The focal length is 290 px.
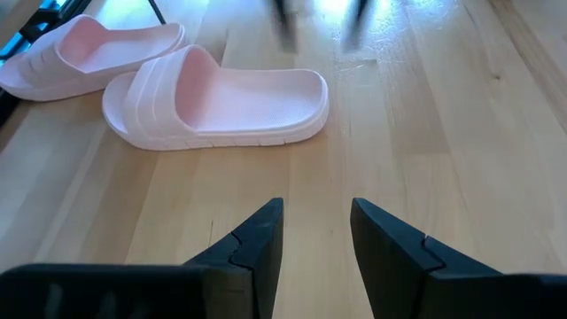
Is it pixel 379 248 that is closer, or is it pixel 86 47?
pixel 379 248

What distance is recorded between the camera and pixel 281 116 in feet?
0.96

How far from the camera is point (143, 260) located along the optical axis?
24.7 cm

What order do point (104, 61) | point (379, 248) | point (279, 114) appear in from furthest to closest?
point (104, 61), point (279, 114), point (379, 248)

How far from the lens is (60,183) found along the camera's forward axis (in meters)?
0.31

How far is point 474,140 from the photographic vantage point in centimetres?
25.7

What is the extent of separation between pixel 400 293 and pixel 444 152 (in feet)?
0.73

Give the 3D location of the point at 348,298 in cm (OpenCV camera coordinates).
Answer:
(4.5, 9.8, 20.6)

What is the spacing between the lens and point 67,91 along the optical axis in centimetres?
37.1

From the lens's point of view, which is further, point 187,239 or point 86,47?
point 86,47

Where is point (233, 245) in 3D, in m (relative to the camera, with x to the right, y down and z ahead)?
(-0.013, 0.020, 0.068)

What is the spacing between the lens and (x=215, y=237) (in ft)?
0.81

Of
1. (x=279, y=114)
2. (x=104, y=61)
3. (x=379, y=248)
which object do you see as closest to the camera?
(x=379, y=248)

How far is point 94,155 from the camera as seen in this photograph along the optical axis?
32.4 cm

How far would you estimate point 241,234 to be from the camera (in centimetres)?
7.4

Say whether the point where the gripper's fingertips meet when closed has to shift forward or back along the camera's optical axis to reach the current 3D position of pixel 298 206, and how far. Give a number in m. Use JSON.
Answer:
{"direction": "forward", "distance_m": 0.141}

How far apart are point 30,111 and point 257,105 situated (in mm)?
323

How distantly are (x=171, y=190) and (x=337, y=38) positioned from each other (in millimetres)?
273

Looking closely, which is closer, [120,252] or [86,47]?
[120,252]

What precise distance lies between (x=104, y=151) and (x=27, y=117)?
15.4 cm

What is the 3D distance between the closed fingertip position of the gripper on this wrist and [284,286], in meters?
0.13

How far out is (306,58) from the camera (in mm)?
356

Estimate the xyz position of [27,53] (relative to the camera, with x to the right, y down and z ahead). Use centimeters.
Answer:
(-33.2, -14.0, 36.4)

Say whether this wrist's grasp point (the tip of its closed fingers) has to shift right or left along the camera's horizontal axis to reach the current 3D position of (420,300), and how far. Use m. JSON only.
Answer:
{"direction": "right", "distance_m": 0.018}

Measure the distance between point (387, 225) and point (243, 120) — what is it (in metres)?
0.24

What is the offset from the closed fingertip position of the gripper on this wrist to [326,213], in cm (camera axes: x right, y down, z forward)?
(2.4, 2.4, 13.4)

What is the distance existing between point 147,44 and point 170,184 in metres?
0.22
